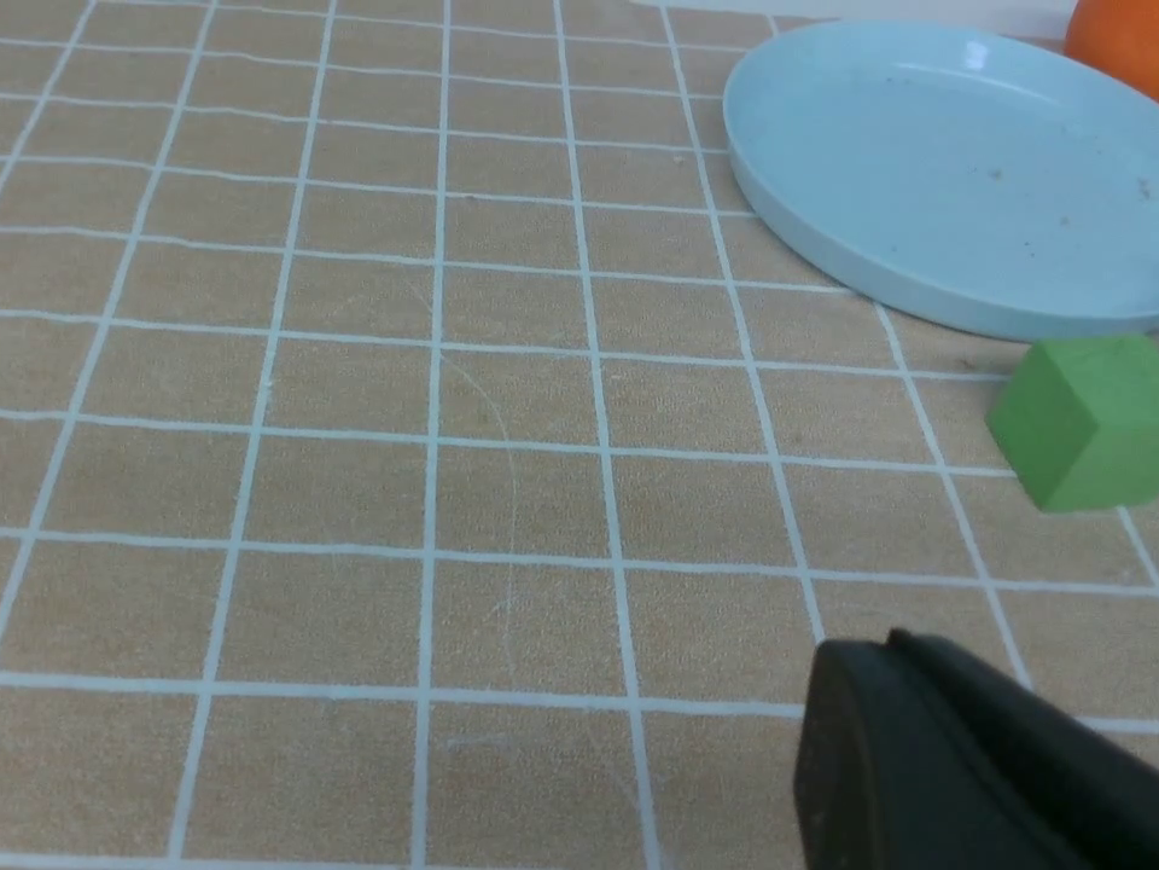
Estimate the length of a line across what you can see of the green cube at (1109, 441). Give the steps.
True size ≈ 5.3 cm
Edges: (1032, 346), (1155, 498)
Size in the image = √((1155 − 1032)² + (498 − 346)²) = 196 px
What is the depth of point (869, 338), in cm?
33.1
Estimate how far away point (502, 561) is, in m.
0.256
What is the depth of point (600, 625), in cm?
24.7
